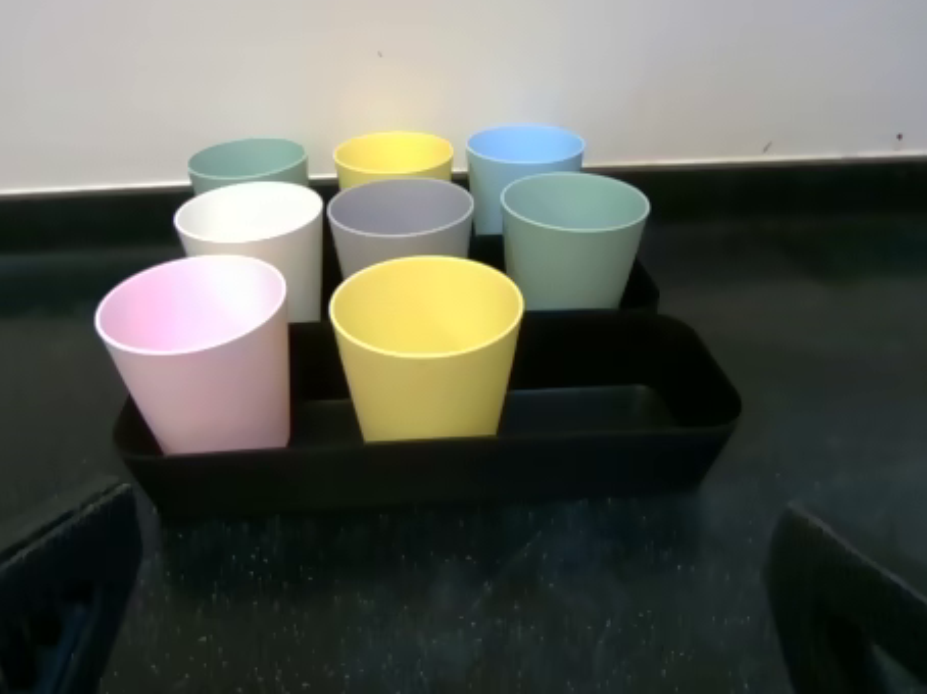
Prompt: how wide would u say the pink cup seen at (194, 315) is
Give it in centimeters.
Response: 6.8 cm

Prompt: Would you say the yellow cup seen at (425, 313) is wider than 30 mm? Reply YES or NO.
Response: YES

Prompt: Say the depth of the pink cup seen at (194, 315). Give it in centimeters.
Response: 30.0 cm

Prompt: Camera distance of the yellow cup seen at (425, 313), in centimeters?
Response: 29.3 cm

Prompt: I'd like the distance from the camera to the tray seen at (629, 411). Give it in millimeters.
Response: 336 mm

